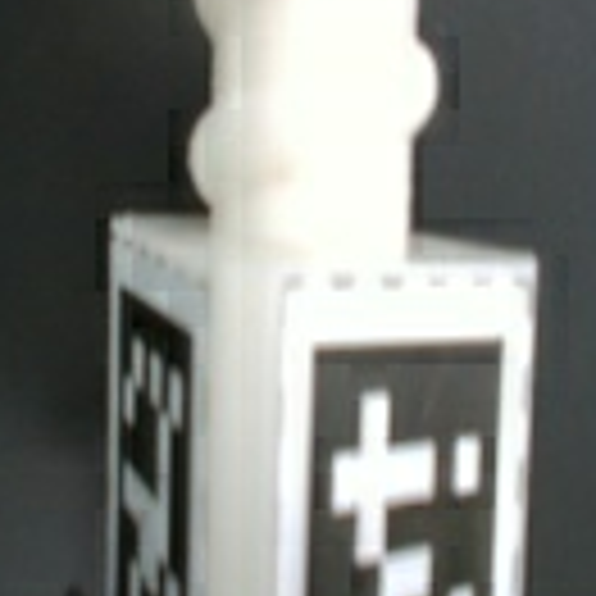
Determine the distance from pixel [516, 170] to pixel [84, 170].
[A] 71 millimetres [B] 49 millimetres
[A]
From the camera, how far is pixel [570, 279]?
[A] 126 millimetres [B] 269 millimetres
[A]
Say how far pixel [570, 279] is from pixel [25, 552].
[A] 282 millimetres [B] 54 millimetres [C] 163 millimetres [D] 94 millimetres
[D]
Depth of pixel [557, 125] from the viewer?
[A] 176 millimetres [B] 123 millimetres [C] 86 millimetres [D] 252 millimetres
[B]
please estimate depth for pixel [84, 170]
[A] 62 millimetres [B] 110 millimetres [C] 193 millimetres
[B]
What is the distance between the camera and pixel [70, 79]?
[A] 54 millimetres [B] 108 millimetres
[B]
Work out how far pixel [25, 420] is from the camera's viewpoint.
[A] 112 millimetres [B] 252 millimetres [C] 168 millimetres
[A]
